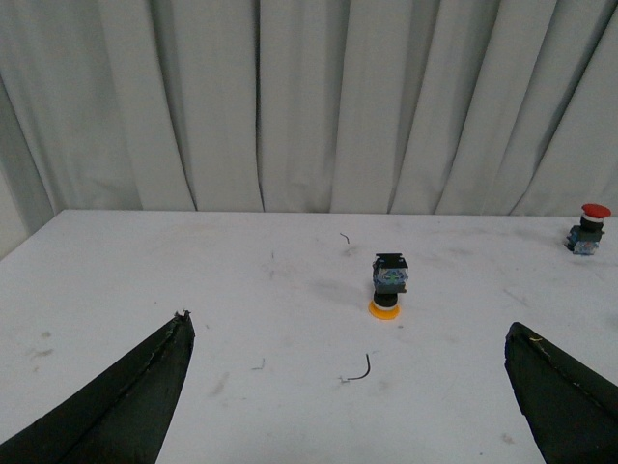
Question: What depth would a depth sensor at the camera report for the spot at (x=542, y=310) in centimeters? A rough figure will do. Just the number.
Answer: 49

Question: Is the spot at (x=435, y=101) located more distant from the camera compared to the spot at (x=353, y=209)? (Y/N)
Answer: N

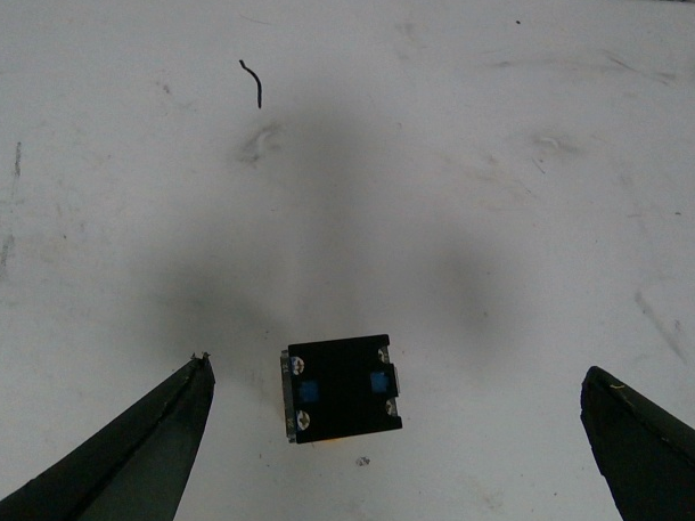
Question: What depth would a depth sensor at the camera report for the spot at (x=283, y=39) in centimeters? A rough figure will do. Just the number.
Answer: 27

Question: Is the spot at (x=107, y=436) located more distant from the camera compared to the spot at (x=681, y=6)? (Y/N)
Answer: N

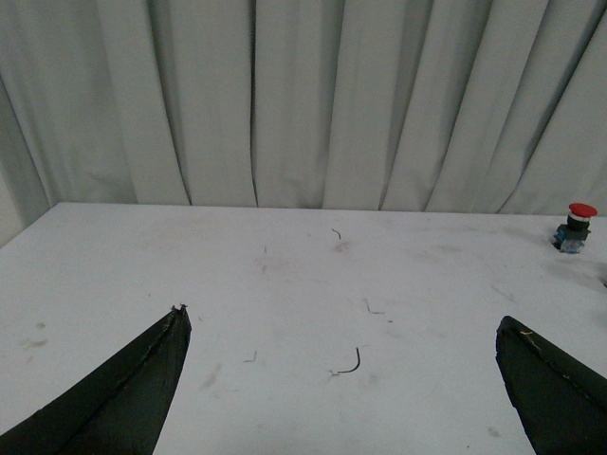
Question: What depth would a depth sensor at the camera report for the spot at (x=304, y=25) in centimeters? A rough figure will do. Just the number.
Answer: 51

